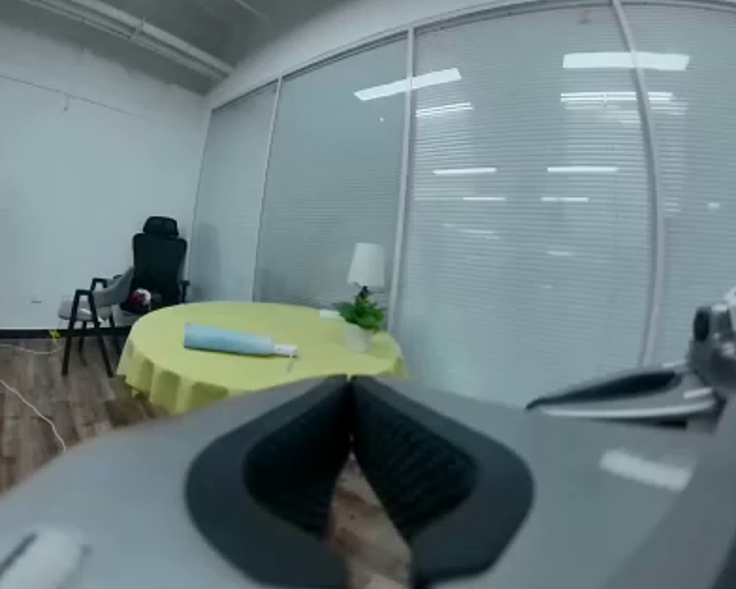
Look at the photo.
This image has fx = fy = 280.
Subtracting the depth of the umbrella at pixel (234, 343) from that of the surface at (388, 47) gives fifty centimetres.
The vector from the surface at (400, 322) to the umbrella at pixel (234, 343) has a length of eighty-two centimetres.
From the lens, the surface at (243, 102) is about one hundred ninety-six centimetres away.
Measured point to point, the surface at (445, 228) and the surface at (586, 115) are seventy-nine centimetres apart.
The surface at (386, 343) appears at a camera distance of one hundred ten centimetres.
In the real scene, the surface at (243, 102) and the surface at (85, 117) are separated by one hundred forty-eight centimetres, point to point.
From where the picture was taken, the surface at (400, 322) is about one hundred forty centimetres away.
